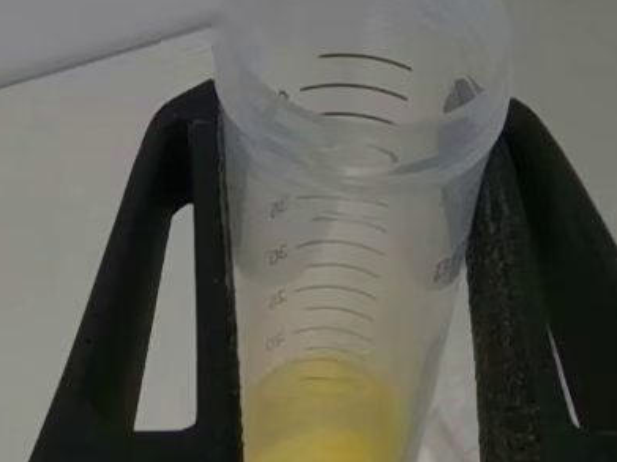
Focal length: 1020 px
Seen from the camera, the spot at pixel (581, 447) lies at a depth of 0.079 m.
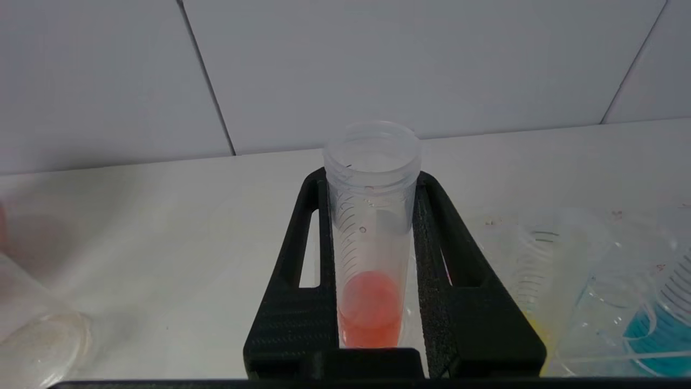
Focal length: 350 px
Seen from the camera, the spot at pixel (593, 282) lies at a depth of 0.240 m.
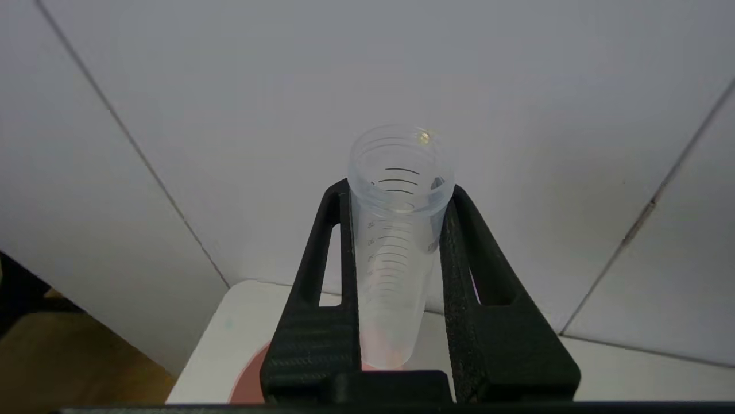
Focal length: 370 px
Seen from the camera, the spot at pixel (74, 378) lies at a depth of 1.155 m.
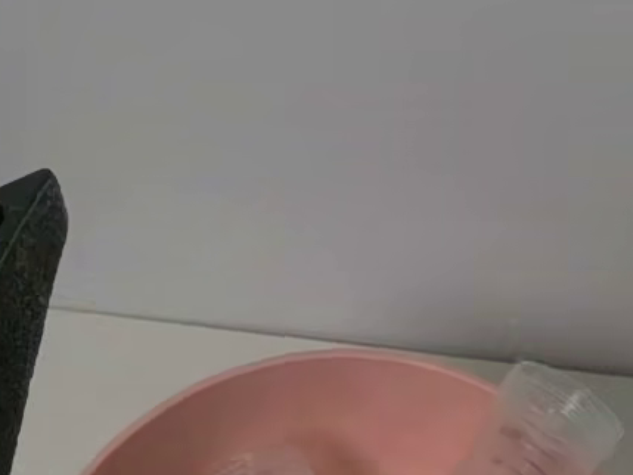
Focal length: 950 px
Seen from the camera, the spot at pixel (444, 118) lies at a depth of 0.291 m.
